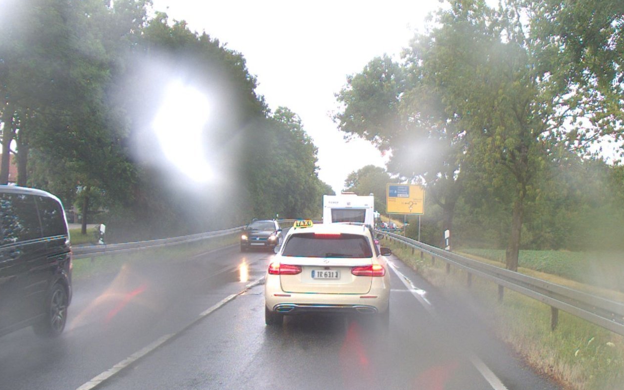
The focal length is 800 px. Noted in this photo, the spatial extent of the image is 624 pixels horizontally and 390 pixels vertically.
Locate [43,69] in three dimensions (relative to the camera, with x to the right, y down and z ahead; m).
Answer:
(-9.07, -4.05, 27.88)

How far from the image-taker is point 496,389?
7446 millimetres

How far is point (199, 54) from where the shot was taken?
37.5 m

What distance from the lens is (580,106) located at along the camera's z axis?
1095 inches

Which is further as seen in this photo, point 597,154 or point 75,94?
point 75,94

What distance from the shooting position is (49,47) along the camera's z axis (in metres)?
29.2

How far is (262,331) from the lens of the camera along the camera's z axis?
1097 cm

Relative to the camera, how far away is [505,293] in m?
16.9

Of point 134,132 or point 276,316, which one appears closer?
point 276,316

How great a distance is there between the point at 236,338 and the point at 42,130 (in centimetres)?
2493

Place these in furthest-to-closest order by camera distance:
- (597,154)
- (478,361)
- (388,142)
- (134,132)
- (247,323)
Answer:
(388,142) > (134,132) > (597,154) > (247,323) > (478,361)

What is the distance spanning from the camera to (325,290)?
35.3 ft

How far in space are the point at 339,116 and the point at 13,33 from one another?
21.0 meters

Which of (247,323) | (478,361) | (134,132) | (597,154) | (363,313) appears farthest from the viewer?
(134,132)

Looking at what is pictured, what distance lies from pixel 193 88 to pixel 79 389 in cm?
2936

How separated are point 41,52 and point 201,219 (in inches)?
992

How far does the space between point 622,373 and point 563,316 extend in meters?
4.72

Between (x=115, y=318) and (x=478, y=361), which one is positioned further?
(x=115, y=318)

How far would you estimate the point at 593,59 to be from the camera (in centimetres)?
1446

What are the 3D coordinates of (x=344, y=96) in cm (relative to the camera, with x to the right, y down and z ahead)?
(199, -569, 4844)

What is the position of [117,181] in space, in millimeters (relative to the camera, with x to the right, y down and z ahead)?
(-8833, -578, 37126)

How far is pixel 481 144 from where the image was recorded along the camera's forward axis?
26469 millimetres

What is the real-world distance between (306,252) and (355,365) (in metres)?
2.45
